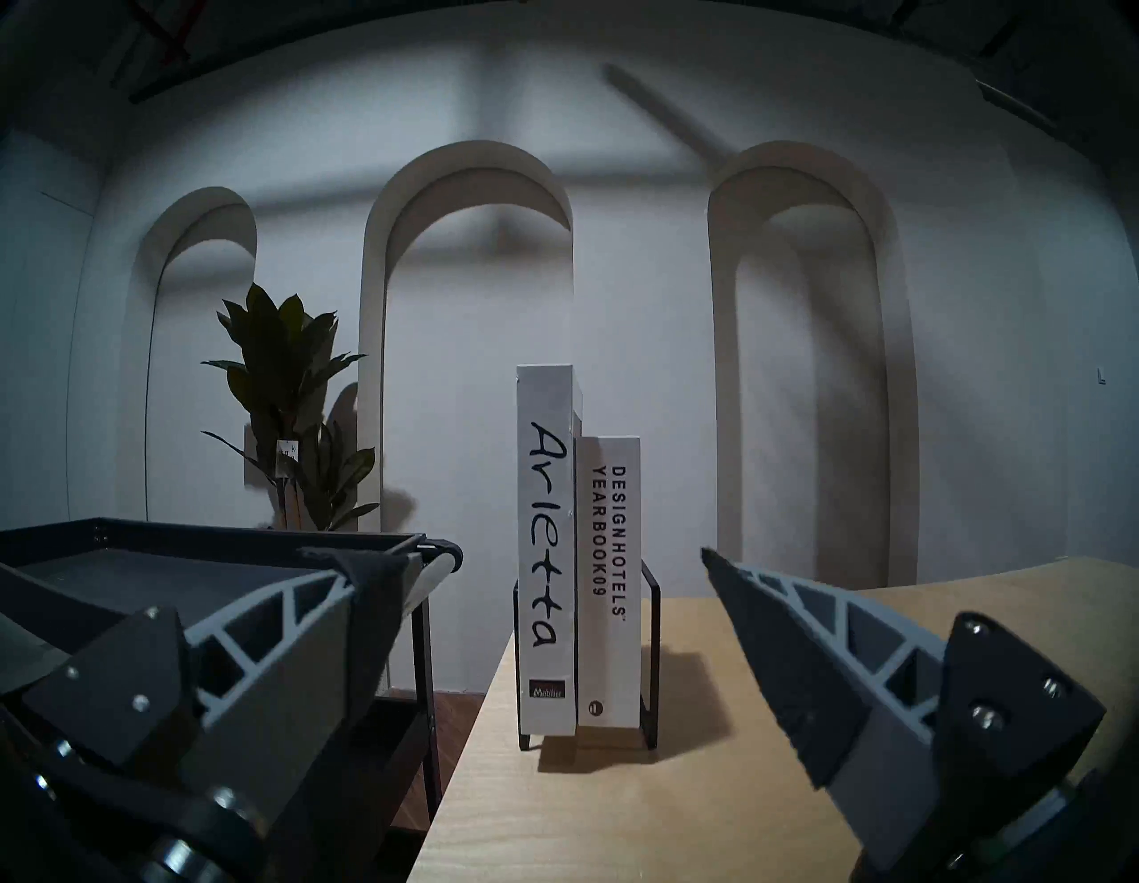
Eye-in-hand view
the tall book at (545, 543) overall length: 26.8 centimetres
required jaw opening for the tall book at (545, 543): 4.0 centimetres
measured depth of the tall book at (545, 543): 30.2 centimetres
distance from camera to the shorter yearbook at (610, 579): 31.0 centimetres
